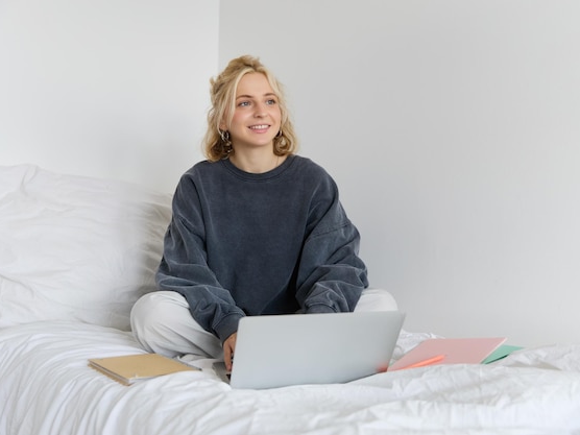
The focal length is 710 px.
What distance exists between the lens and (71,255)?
172 centimetres

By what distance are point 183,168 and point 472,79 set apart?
1060mm

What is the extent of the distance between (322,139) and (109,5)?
30.2 inches

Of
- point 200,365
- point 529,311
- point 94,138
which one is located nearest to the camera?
point 200,365

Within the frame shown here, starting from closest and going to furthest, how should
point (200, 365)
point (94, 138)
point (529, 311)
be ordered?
point (200, 365) → point (529, 311) → point (94, 138)

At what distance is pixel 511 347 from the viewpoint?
1.26 metres

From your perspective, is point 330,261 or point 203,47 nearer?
point 330,261

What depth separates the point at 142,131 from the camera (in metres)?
2.22

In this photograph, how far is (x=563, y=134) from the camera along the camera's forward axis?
1.47m

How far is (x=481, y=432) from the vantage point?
2.54 feet

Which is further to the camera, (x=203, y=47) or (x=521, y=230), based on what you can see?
(x=203, y=47)

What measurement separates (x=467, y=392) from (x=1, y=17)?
1.58 metres

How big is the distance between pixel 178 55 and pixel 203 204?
0.91 meters

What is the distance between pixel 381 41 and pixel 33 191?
991mm

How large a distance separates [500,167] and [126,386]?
95cm

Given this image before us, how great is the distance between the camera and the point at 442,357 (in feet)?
3.84

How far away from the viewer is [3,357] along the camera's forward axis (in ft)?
4.70

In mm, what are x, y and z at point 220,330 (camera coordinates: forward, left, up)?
(1335, 131, -212)

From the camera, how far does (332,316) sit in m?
1.04

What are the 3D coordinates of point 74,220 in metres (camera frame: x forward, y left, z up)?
(1.79, 0.54, -0.01)

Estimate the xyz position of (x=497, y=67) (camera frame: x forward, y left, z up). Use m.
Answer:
(1.60, -0.47, 0.34)

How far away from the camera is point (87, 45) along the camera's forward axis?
207 cm

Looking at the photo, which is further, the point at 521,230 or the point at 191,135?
the point at 191,135
